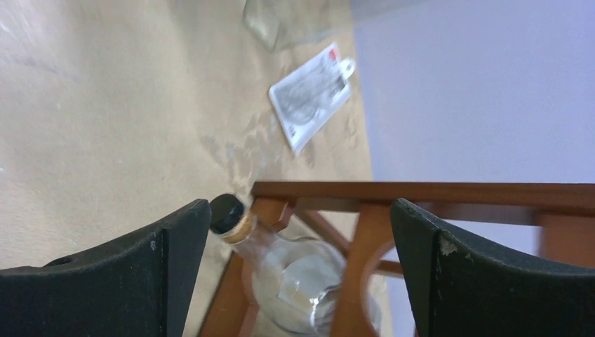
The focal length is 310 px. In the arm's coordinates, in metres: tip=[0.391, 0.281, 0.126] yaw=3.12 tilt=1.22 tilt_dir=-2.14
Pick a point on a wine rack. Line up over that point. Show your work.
Wine rack: at (435, 193)
Where the gripper would land: (158, 198)
Error right in the picture ≈ 0.099 m
Error up in the picture ≈ 0.003 m
Picture right, in the arm's axes = (cos(yaw), sin(yaw)) = (cos(3.12), sin(3.12)) = (-1.000, 0.022)
Picture up, in the arm's axes = (-sin(yaw), cos(yaw)) = (-0.022, -1.000)
Move = error right * picture right + error up * picture up = 0.099 * (-1.000, 0.022) + 0.003 * (-0.022, -1.000) = (-0.099, -0.001) m
New position = tip + move = (0.391, 0.281) + (-0.099, -0.001) = (0.292, 0.280) m
Distance to move = sqrt((-0.099)^2 + (-0.001)^2) = 0.099 m
Lined up already (within 0.02 m)? 0.099 >= 0.02, so no
